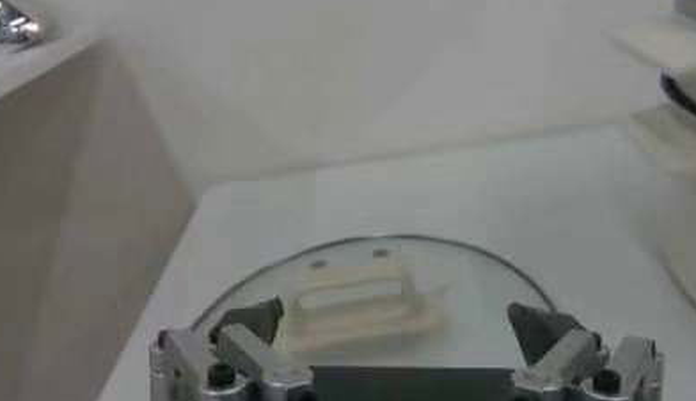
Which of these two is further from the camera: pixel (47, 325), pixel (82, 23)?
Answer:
Pixel (47, 325) is further away.
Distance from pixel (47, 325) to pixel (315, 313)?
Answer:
I'd say 0.593 metres.
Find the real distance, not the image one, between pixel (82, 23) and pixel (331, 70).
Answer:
I get 0.275 metres.
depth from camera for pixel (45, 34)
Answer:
Depth: 0.587 metres.
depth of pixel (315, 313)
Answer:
I'd say 0.401 metres.
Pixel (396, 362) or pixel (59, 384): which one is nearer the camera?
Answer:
It's pixel (396, 362).
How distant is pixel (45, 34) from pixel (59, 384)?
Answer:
Around 0.540 metres, point to point.
